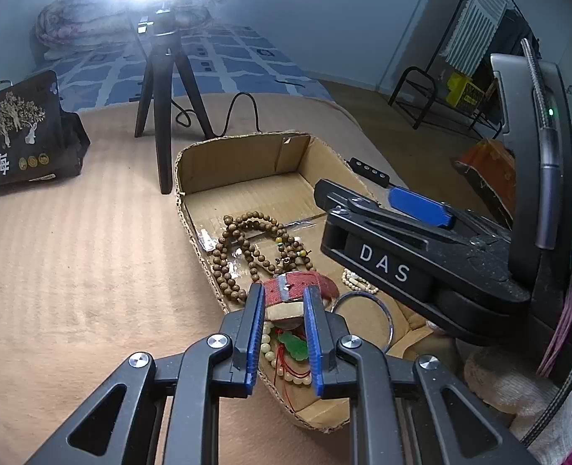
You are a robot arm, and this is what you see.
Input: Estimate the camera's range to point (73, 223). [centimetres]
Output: 20.8
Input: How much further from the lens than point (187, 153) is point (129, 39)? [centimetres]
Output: 37.9
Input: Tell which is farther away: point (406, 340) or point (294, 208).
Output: point (294, 208)
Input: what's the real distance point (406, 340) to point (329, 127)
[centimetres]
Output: 38.3
